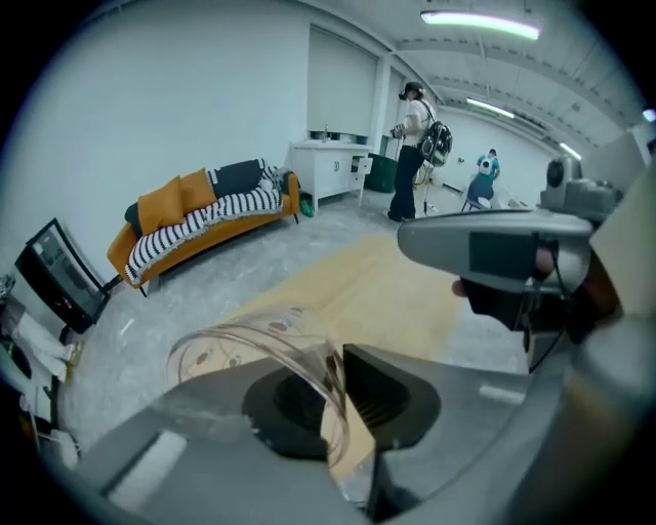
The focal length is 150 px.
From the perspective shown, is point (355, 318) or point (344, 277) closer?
point (355, 318)

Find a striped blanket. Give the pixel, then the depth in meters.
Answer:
(205, 213), 0.980 meters

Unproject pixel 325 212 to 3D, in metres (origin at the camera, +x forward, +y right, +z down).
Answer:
(1.793, -0.070, -0.648)

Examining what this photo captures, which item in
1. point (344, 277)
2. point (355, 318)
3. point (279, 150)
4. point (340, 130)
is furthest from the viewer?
point (340, 130)

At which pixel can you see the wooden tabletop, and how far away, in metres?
(368, 291), 0.471 metres

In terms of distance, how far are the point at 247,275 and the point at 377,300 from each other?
976 mm

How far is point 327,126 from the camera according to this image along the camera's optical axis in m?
1.71

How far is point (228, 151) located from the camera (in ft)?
3.74

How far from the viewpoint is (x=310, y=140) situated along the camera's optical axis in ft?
5.08

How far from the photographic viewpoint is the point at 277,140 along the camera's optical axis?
4.555 ft

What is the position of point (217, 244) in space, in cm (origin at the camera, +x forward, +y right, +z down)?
(127.5, -108.1, -21.2)

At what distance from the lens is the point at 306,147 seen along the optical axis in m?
1.37

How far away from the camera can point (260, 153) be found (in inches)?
53.72

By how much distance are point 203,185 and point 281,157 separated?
3.011 ft

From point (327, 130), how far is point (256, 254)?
1.98m

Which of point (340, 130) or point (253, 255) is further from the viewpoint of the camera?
point (340, 130)

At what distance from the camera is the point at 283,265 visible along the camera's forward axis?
45.67 inches

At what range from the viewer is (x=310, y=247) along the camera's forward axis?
1325 mm

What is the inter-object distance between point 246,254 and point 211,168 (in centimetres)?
96.9
